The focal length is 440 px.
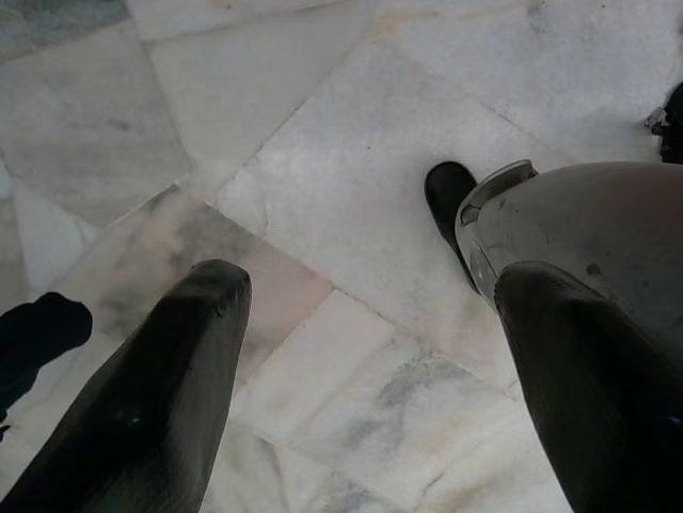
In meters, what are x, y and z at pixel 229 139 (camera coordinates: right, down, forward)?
(-0.171, -0.171, 0.621)

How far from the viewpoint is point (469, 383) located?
65.4cm

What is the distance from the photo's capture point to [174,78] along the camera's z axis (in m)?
0.61

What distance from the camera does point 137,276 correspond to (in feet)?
2.28

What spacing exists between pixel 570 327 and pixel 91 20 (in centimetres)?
76.4

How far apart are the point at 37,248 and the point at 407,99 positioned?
649 mm

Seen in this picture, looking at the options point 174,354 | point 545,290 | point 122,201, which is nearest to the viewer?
point 174,354

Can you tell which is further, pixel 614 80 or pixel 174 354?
pixel 614 80

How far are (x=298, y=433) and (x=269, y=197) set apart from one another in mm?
392

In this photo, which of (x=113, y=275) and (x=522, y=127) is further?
(x=113, y=275)

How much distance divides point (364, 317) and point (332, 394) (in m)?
0.14

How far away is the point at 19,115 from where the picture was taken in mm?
668

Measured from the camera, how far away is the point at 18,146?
2.234 ft

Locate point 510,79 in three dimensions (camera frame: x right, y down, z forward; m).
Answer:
(0.213, -0.233, 0.562)

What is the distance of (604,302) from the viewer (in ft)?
0.24

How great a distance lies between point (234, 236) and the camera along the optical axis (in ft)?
2.14

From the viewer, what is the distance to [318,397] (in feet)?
2.28

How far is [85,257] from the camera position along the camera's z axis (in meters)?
0.70

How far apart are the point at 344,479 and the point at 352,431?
96mm

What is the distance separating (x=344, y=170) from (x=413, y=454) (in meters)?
0.46

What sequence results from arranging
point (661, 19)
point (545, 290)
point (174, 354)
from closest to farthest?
point (174, 354)
point (545, 290)
point (661, 19)

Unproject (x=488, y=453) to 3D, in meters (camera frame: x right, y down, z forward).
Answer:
(0.220, 0.308, 0.677)

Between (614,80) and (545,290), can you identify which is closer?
(545,290)
